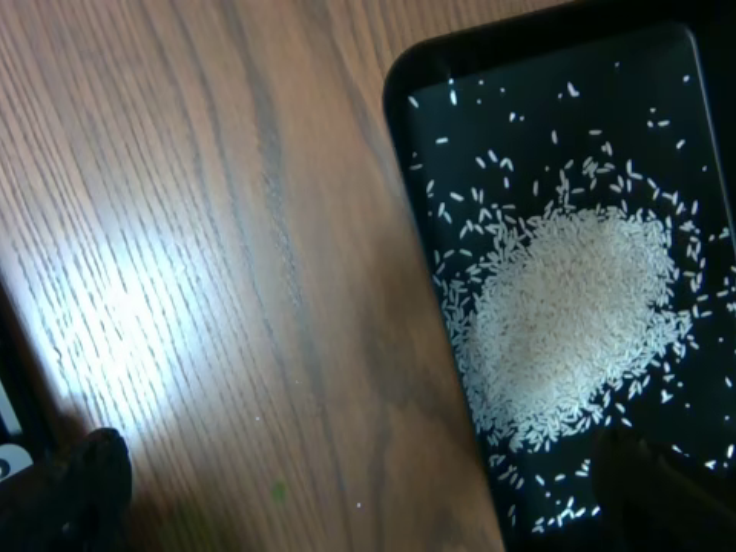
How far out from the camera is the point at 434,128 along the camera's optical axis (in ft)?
0.809

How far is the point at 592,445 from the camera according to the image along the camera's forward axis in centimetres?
27.4

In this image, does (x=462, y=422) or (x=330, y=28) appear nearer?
(x=330, y=28)

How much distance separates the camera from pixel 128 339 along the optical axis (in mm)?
243

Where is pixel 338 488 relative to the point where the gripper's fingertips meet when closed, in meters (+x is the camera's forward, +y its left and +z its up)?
(0.167, 0.013, -0.078)

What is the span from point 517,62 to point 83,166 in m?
0.217

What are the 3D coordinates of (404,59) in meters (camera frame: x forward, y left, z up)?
(0.208, -0.015, 0.091)

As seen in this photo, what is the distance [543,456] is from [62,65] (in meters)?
0.312

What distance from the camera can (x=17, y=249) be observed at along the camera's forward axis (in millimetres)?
233

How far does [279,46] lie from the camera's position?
23.8 centimetres

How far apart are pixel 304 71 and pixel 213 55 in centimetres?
4.3

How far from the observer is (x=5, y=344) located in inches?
9.09

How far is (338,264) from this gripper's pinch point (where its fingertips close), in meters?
0.161

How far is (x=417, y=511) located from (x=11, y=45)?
306 millimetres

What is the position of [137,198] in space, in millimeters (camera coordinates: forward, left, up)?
(237, 111, 37)

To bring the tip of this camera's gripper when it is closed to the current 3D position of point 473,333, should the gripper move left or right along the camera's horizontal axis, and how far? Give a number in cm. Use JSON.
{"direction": "right", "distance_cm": 5.7}

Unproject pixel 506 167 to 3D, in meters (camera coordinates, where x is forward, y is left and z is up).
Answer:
(0.253, -0.070, 0.054)

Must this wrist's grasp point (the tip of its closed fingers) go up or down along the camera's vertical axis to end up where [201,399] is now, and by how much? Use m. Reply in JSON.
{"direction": "down", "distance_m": 0.028}

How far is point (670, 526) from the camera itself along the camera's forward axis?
0.069m

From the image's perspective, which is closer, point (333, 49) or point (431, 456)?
point (333, 49)

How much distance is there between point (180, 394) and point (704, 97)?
1.019 feet

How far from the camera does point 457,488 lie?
0.884ft

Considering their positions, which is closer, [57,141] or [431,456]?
[57,141]

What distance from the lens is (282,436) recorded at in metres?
0.256

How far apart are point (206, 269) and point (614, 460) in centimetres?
20.4
